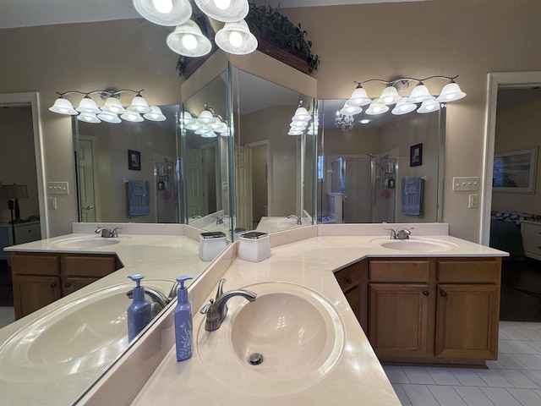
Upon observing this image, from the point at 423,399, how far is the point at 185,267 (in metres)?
1.55

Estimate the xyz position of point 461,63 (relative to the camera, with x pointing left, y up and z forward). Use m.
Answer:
(-1.59, 1.16, 1.91)

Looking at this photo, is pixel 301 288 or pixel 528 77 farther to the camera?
pixel 528 77

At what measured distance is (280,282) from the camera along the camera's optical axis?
3.43 feet

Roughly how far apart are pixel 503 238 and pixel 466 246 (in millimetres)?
3024

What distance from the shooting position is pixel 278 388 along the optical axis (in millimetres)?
504

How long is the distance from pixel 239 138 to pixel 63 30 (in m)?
0.99

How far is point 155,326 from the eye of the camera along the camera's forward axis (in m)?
0.58

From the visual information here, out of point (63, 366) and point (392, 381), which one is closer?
point (63, 366)

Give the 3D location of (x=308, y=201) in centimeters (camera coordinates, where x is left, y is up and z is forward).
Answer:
(-34, 1, 201)

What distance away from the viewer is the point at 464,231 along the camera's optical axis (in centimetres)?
198

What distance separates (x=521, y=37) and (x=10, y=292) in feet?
10.7

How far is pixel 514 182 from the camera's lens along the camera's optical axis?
149 inches

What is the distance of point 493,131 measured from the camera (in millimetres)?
1900

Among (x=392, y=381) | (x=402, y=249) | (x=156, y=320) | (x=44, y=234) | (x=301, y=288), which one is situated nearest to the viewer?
(x=44, y=234)

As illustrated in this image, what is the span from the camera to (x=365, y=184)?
2.05m

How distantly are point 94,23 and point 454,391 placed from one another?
2.33 meters

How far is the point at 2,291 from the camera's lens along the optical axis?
42 centimetres

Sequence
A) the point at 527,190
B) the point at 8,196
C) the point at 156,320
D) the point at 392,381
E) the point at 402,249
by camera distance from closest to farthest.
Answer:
the point at 8,196
the point at 156,320
the point at 392,381
the point at 402,249
the point at 527,190

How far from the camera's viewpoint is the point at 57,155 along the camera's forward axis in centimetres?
50

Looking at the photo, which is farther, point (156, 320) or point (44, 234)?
point (156, 320)

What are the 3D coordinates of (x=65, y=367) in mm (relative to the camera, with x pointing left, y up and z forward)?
(357, -286, 399)

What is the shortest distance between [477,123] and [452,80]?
408 mm
